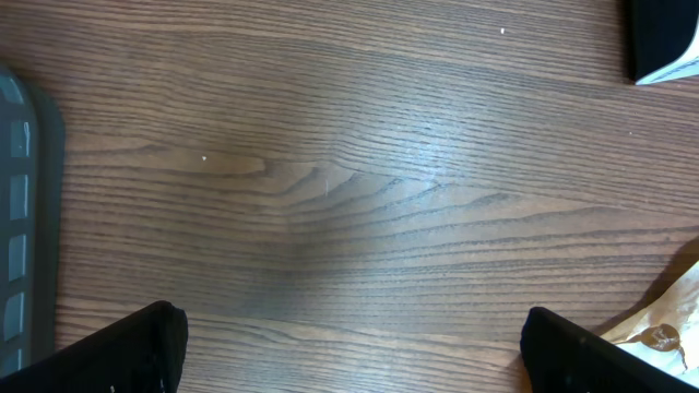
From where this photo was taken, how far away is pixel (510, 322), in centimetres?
28.3
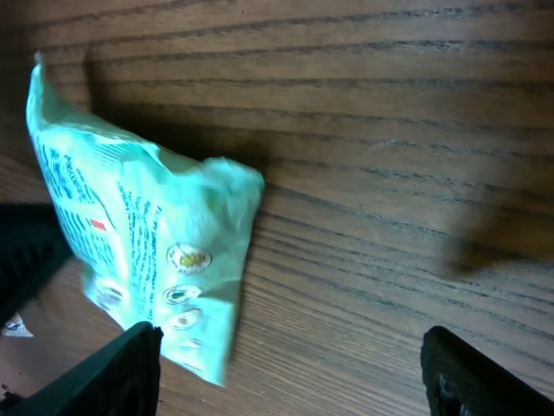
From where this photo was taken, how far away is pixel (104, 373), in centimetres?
7.1
